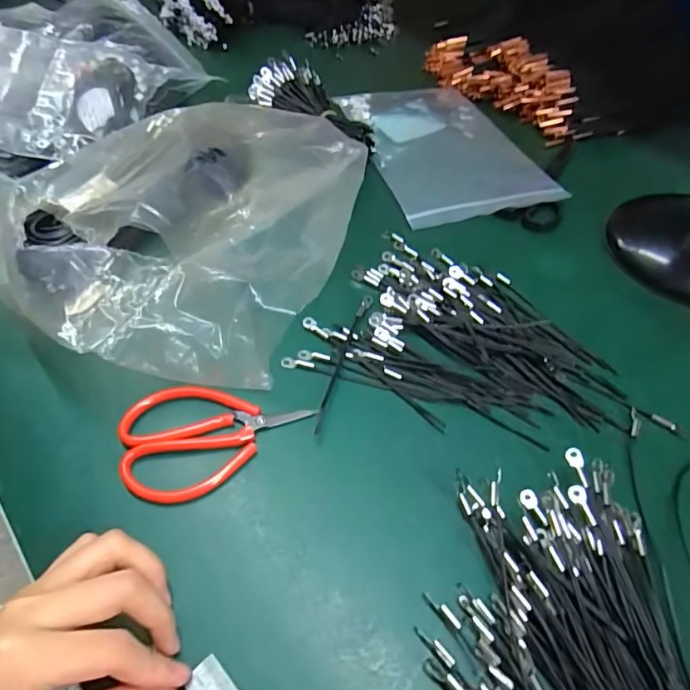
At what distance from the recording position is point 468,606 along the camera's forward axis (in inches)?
10.00

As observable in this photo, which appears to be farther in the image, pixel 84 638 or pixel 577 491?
pixel 577 491

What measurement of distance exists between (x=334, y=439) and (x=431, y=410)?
0.221 ft

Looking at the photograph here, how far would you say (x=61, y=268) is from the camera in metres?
0.291

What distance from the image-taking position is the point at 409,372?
1.112 ft

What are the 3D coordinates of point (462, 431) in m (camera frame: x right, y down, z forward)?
(0.075, 0.055, 0.318)

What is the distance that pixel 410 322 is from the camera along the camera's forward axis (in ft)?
1.190

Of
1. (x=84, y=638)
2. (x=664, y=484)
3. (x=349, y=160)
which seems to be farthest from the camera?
(x=349, y=160)

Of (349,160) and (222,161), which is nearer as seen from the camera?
(222,161)

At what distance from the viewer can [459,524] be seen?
0.929 feet

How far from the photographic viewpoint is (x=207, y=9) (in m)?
0.634

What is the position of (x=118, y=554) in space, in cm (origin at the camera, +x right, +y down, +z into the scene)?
(-10.6, 9.8, 23.2)

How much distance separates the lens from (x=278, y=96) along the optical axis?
0.491 metres

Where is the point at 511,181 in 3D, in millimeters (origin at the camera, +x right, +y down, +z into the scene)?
(161, -157, 478)

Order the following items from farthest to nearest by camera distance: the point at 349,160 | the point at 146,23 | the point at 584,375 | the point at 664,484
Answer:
the point at 146,23 > the point at 349,160 > the point at 584,375 > the point at 664,484

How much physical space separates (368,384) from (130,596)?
0.595ft

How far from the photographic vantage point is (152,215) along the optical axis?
0.983 feet

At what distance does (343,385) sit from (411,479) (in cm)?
7.6

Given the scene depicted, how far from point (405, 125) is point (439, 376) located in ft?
1.079

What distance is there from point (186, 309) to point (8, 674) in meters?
0.188

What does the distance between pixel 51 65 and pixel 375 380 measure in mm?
461

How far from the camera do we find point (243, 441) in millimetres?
303

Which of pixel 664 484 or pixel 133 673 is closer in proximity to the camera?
pixel 133 673
